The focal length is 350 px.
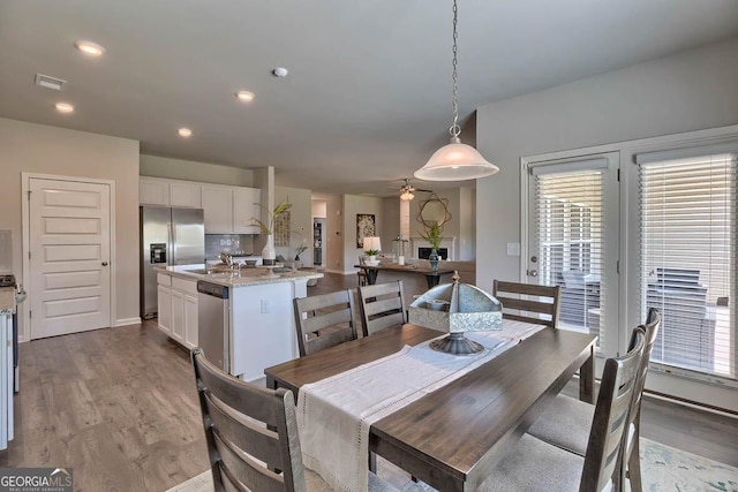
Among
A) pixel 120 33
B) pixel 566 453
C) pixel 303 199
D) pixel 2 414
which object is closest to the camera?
pixel 566 453

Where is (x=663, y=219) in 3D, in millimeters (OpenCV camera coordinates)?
(2281, -205, 2676)

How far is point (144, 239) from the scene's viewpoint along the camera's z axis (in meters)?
5.14

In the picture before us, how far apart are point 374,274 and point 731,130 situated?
3.52m

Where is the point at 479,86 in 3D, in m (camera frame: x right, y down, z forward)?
(1.01, -1.45, 3.16)

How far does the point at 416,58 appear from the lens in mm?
2676

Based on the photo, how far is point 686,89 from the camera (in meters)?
2.56

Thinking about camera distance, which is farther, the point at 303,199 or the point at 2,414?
the point at 303,199

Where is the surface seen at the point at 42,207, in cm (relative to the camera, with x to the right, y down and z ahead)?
(-403, -47, 426)

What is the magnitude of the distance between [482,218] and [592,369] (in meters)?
2.01

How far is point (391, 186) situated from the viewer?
9109mm

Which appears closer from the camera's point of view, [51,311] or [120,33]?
[120,33]

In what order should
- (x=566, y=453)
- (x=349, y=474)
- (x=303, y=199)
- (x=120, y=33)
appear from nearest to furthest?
1. (x=349, y=474)
2. (x=566, y=453)
3. (x=120, y=33)
4. (x=303, y=199)

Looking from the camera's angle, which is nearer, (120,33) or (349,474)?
(349,474)

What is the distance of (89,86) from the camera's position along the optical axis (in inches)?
125

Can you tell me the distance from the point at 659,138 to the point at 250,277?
3.54m

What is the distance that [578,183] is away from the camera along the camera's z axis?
3.06 m

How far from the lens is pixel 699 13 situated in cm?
211

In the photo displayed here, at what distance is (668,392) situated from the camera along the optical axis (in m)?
2.67

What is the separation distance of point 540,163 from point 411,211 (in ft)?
25.4

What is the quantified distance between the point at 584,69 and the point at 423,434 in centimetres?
315

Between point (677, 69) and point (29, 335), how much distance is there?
703 cm

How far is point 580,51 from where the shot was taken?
8.34ft
